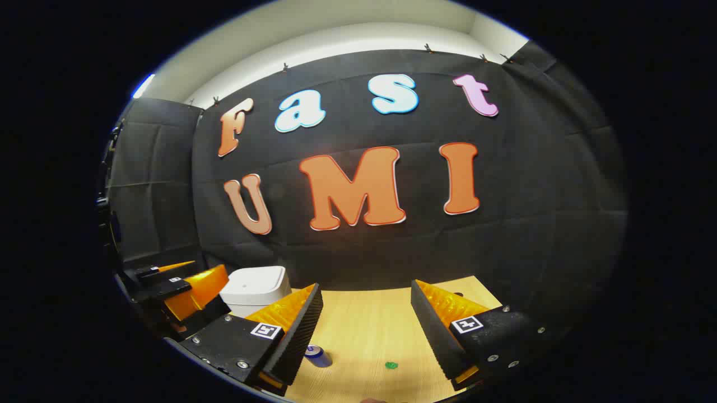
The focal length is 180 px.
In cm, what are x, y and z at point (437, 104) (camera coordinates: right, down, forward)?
(29.3, -43.0, 52.1)

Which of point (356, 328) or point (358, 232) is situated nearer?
point (356, 328)

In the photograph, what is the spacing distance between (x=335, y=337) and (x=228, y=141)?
967 mm

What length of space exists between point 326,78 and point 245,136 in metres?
0.457

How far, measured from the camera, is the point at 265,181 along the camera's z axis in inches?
24.87

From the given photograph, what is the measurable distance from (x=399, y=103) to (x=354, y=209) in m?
0.468

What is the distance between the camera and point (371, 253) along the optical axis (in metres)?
0.614

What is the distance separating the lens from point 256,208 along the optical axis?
2.075 feet

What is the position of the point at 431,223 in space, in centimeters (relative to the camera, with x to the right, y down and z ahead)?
(24.4, 6.5, 57.1)

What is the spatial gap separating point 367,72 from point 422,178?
1.792 feet

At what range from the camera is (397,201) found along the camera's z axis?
22.18 inches

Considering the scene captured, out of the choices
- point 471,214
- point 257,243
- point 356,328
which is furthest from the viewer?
point 257,243

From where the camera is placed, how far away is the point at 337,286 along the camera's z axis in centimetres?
66.1

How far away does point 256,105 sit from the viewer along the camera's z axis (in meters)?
0.611

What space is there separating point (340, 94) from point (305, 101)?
150mm

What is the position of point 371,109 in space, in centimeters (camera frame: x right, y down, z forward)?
(4.3, -39.4, 55.5)

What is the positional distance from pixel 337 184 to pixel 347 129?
0.225 metres

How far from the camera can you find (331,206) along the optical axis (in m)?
0.595

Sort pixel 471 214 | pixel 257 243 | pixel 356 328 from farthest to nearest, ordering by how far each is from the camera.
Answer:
pixel 257 243
pixel 471 214
pixel 356 328

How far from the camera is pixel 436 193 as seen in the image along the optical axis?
0.554 m

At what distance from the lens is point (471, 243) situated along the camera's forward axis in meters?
0.566

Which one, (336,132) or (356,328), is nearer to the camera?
(356,328)

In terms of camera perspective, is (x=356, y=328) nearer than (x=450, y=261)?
Yes
